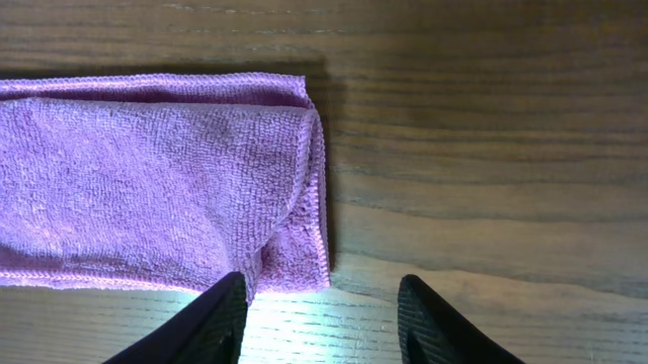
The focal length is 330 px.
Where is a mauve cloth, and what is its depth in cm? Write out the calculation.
Location: (163, 193)
Endpoints: (161, 74), (165, 288)
Size in the image = √((165 − 161)² + (288 − 74)²) = 214 px
Actual size ≈ 10.0 cm
Distance = focal length × actual size ÷ size in the image = 330 × 10.0 ÷ 214 = 15.4 cm
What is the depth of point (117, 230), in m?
0.15
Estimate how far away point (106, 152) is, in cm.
14.5
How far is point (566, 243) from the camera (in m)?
0.15
